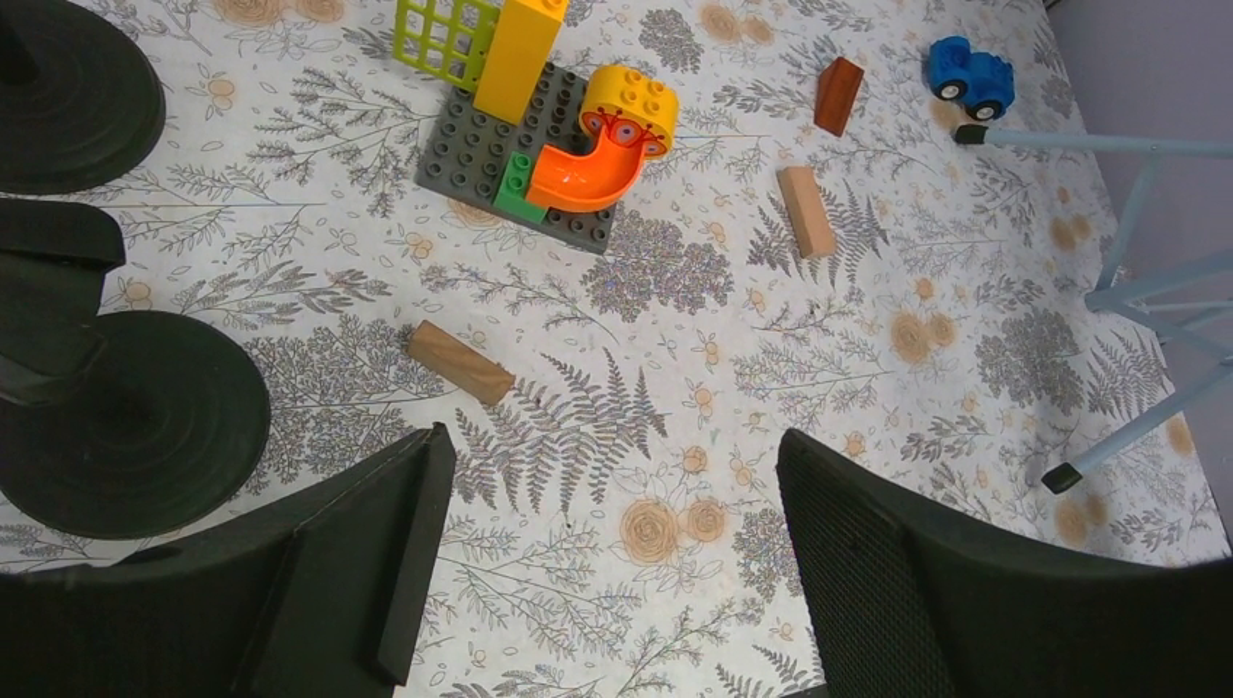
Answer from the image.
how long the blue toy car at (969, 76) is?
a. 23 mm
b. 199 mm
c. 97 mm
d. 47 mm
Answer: c
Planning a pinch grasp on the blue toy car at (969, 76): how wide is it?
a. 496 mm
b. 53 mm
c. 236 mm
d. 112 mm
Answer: b
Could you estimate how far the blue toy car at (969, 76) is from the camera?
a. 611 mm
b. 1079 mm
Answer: a
